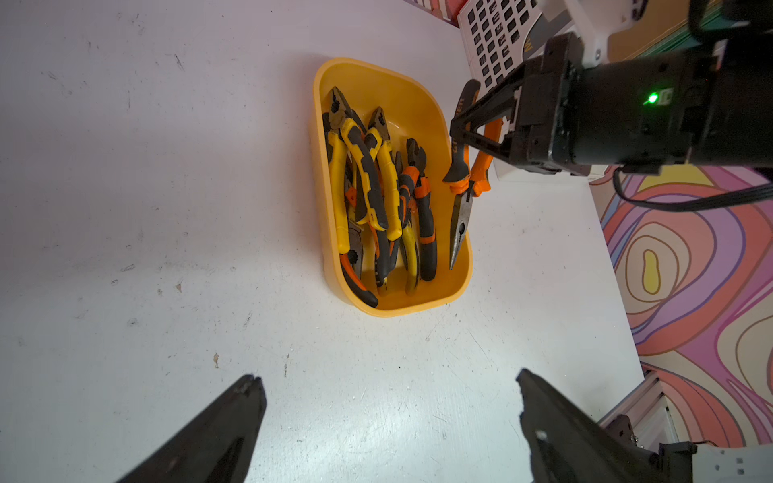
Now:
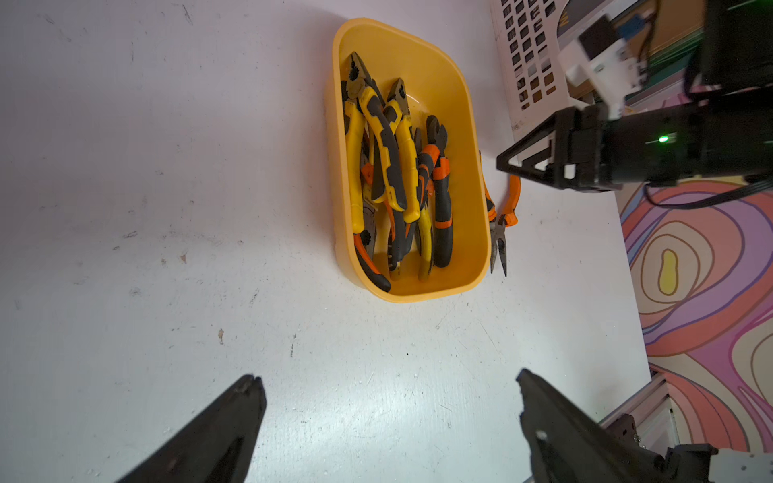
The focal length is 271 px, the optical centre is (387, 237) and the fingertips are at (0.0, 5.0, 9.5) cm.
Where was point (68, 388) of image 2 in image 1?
[67, 420]
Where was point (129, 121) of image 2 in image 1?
[125, 162]
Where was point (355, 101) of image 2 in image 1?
[337, 131]
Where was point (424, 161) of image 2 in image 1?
[404, 181]
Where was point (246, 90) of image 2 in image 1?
[235, 127]
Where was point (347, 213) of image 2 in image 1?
[333, 235]
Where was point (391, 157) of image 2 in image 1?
[371, 182]
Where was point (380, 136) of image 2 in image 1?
[361, 162]
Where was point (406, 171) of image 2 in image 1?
[388, 192]
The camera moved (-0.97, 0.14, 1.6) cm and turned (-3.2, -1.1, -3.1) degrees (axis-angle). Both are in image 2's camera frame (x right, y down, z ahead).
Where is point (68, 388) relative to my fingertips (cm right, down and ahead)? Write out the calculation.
In image 1: (67, 420)
Lens distortion: small
With the camera's turn undone = (67, 420) rotated by (3.2, 1.1, 3.1) degrees = (81, 379)
Parallax in x = 81 − 68 = 13 px
Pixels from centre = 81 − 387 = -306 px
Depth = (focal length × move right − pixels from centre × move ahead) ÷ parallax = (271 × (-0.97) − (-306) × 1.6) ÷ 13 = (-262.87 − (-489.6)) ÷ 13 = 226.73 ÷ 13 = 17.4 cm
Right of the camera ≈ -20.6 cm
Down from the camera ≈ 9.1 cm
Offset = (right, down, depth) − fingertips = (-20.6, 9.1, 17.4) − (0.0, 5.0, 9.5) = (-20.6, 4.1, 7.9) cm
Would the fingertips close on that exact spot? no
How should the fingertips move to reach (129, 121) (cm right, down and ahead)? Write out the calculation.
In image 1: (125, 162)
Lens distortion: small, but non-square pixels can throw off triangulation
Depth ≈ 20.3 cm
Right of the camera ≈ -19.5 cm
Down from the camera ≈ -8.2 cm
Offset = (right, down, depth) − fingertips = (-19.5, -8.2, 20.3) − (0.0, 5.0, 9.5) = (-19.5, -13.2, 10.8) cm
Would the fingertips close on that exact spot? no
